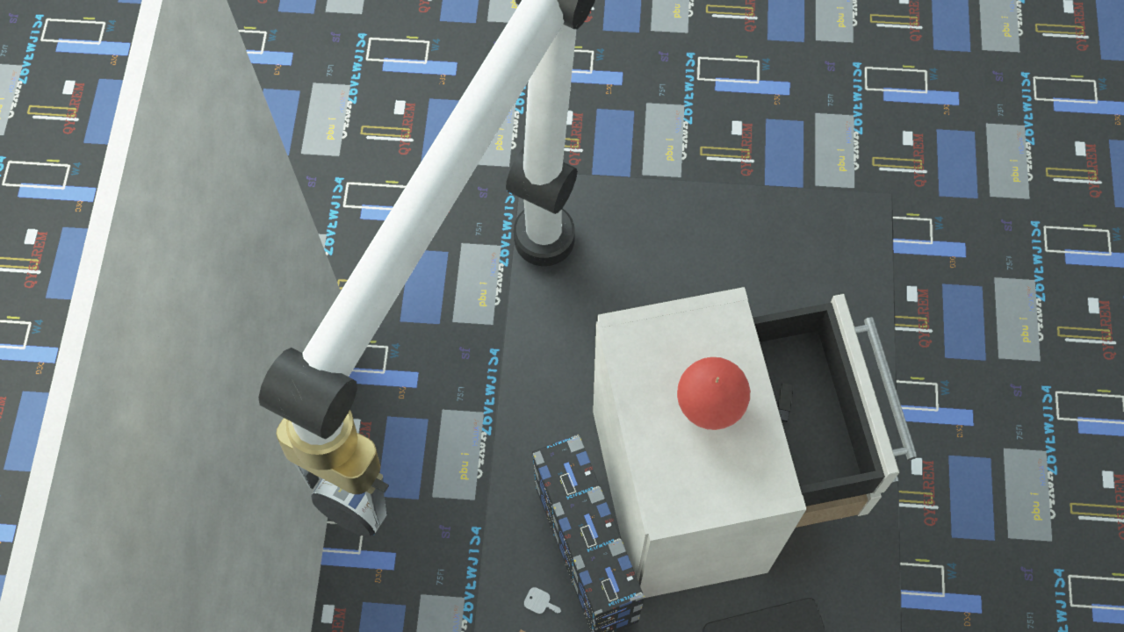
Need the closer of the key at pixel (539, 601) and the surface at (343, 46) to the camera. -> The key at pixel (539, 601).
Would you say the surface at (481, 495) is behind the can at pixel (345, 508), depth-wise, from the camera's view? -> Yes.
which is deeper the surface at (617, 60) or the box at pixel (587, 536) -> The surface at (617, 60).
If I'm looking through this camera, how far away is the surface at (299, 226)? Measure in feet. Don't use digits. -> Seven feet.
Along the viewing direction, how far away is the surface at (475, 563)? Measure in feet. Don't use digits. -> Eight feet.
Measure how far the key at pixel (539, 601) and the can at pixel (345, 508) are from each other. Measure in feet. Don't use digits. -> One foot.
